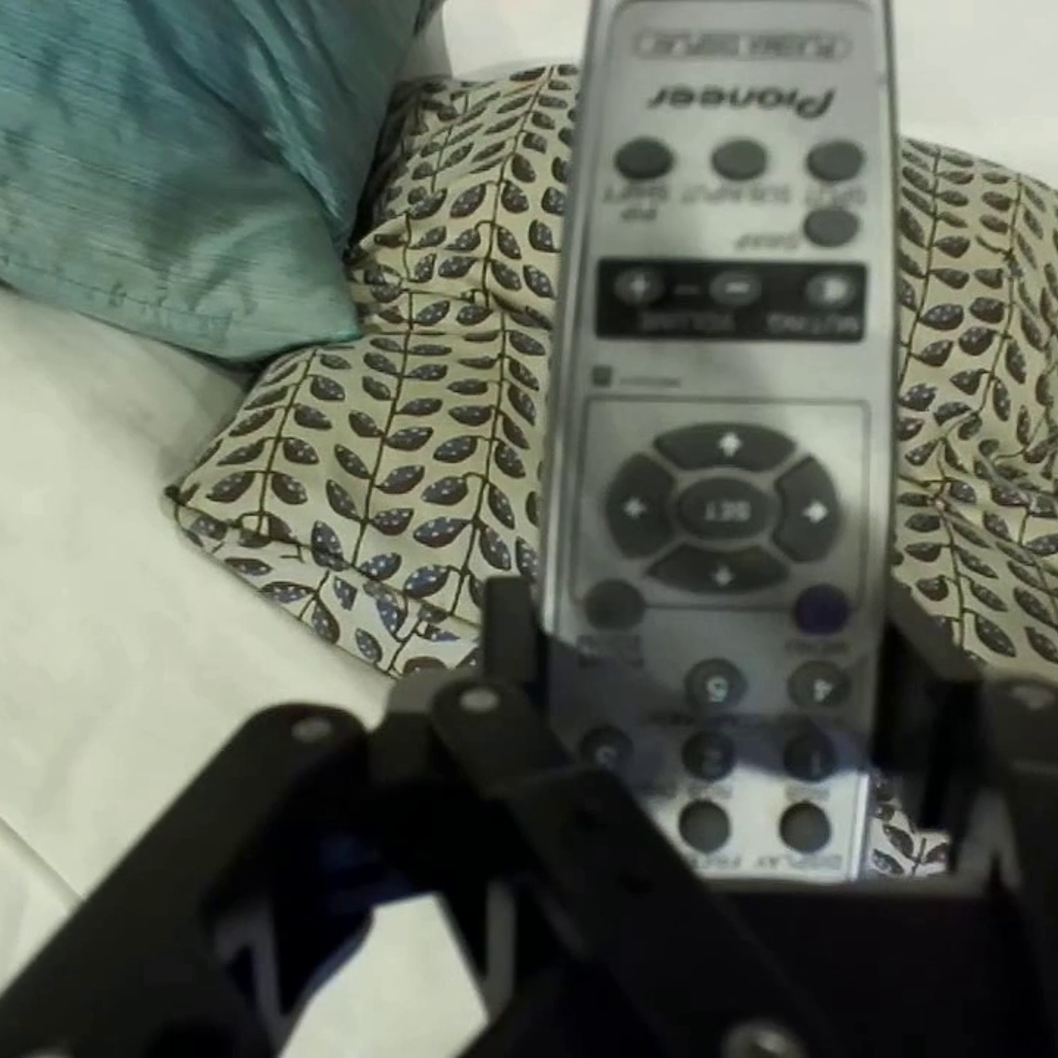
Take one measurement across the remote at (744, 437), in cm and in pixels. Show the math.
Actual span ≈ 4.5 cm
Edge pixels: (546, 429), (892, 443)
Span in the image = √((892 − 546)² + (443 − 429)²) = 346 px
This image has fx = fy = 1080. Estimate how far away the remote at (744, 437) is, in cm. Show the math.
Depth = focal length × actual span ÷ span in the image = 1080 × 4.5 ÷ 346 = 14.0 cm
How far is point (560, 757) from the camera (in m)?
0.111
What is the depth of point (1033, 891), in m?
0.086
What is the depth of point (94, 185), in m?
0.482
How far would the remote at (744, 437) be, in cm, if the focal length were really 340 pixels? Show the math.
Depth = focal length × actual span ÷ span in the image = 340 × 4.5 ÷ 346 = 4.4 cm
